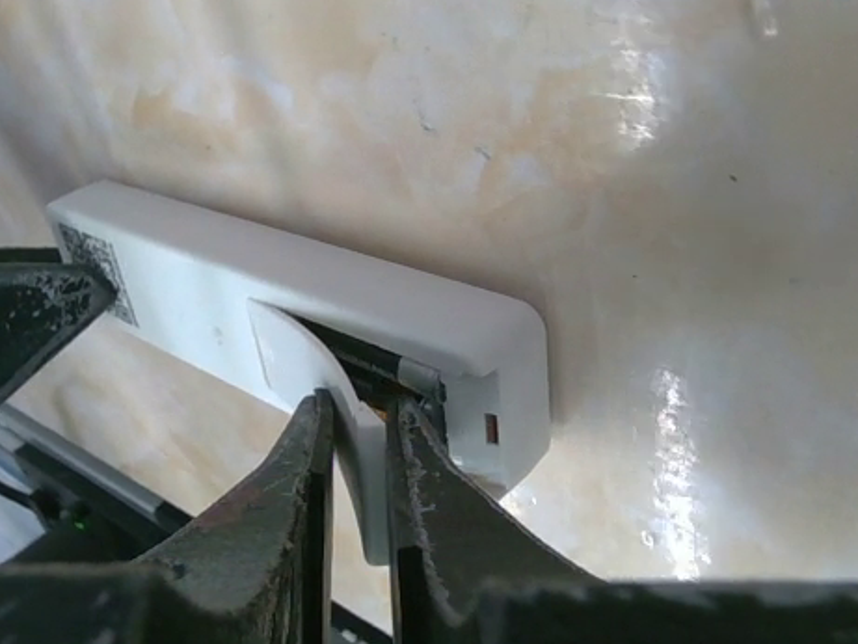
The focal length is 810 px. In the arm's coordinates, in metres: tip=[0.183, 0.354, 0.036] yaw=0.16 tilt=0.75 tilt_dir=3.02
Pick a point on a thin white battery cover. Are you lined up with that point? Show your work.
Thin white battery cover: pixel (293, 343)
Where the gripper would land if lowered vertically: (450, 341)
Gap right in the picture ~ -0.021 m
Gap up in the picture ~ 0.003 m
Picture right, in the arm's axes = (cos(yaw), sin(yaw)) = (cos(0.16), sin(0.16)) = (0.987, 0.159)
Picture up, in the arm's axes = (-sin(yaw), cos(yaw)) = (-0.159, 0.987)
Move = gap right * picture right + gap up * picture up = -0.021 * (0.987, 0.159) + 0.003 * (-0.159, 0.987) = (-0.021, 0.000) m
New position = tip + move = (0.183, 0.354) + (-0.021, 0.000) = (0.162, 0.354) m
Length of the move = sqrt((-0.021)**2 + 0.000**2) = 0.021 m
Lined up (within 0.02 m)? 0.021 >= 0.02, so no
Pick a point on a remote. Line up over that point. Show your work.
Remote: pixel (196, 267)
Where the gripper would land if lowered vertically: (450, 341)
Gap right in the picture ~ -0.054 m
Gap up in the picture ~ 0.004 m
Picture right, in the arm's axes = (cos(yaw), sin(yaw)) = (cos(0.16), sin(0.16)) = (0.987, 0.159)
Picture up, in the arm's axes = (-sin(yaw), cos(yaw)) = (-0.159, 0.987)
Move = gap right * picture right + gap up * picture up = -0.054 * (0.987, 0.159) + 0.004 * (-0.159, 0.987) = (-0.054, -0.005) m
New position = tip + move = (0.183, 0.354) + (-0.054, -0.005) = (0.129, 0.349) m
Length of the move = sqrt((-0.054)**2 + (-0.005)**2) = 0.054 m
Already lined up (within 0.02 m)? 0.054 >= 0.02, so no
